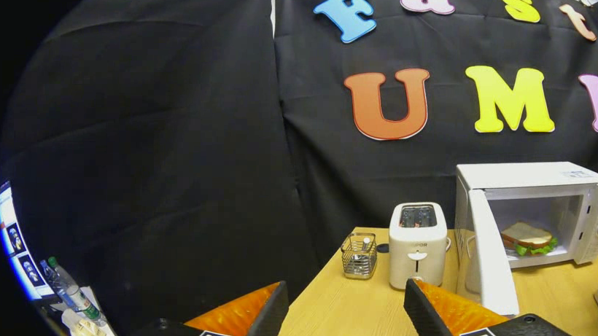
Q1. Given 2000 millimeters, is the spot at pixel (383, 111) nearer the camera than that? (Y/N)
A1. Y

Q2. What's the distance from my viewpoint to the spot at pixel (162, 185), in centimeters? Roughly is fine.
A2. 60 centimeters

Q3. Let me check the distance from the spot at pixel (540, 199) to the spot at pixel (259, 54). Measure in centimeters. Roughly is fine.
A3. 97 centimeters

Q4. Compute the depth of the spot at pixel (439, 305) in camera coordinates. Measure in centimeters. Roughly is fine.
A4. 9 centimeters

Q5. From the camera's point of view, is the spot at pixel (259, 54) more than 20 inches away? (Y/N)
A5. Y

